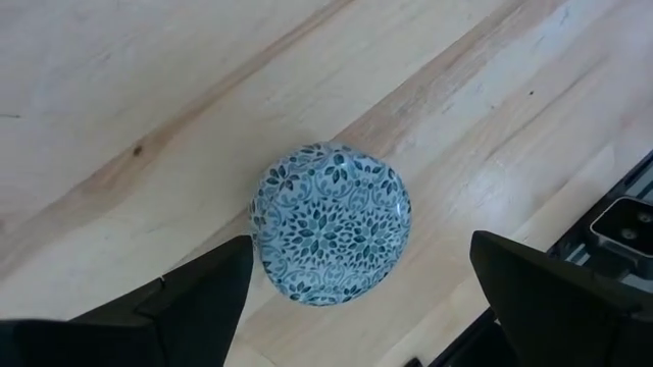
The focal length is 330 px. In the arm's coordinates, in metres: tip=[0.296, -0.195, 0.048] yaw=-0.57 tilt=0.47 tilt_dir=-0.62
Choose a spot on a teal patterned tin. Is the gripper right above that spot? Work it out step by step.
Teal patterned tin: pixel (331, 221)
Going straight down, the gripper lands at: (341, 228)
Offset right in the picture ≈ -0.004 m
Offset up in the picture ≈ 0.002 m
Picture right, in the arm's axes = (cos(yaw), sin(yaw)) = (cos(-0.57), sin(-0.57)) = (0.842, -0.540)
Picture up, in the arm's axes = (-sin(yaw), cos(yaw)) = (0.540, 0.842)
Move = offset right × picture right + offset up × picture up = -0.004 × (0.842, -0.540) + 0.002 × (0.540, 0.842) = (-0.002, 0.004) m
New position = tip + move = (0.296, -0.195) + (-0.002, 0.004) = (0.294, -0.191) m
Length of the move = √((-0.002)² + 0.004²) = 0.004 m
Lined up (within 0.02 m)? 0.004 < 0.02, so yes
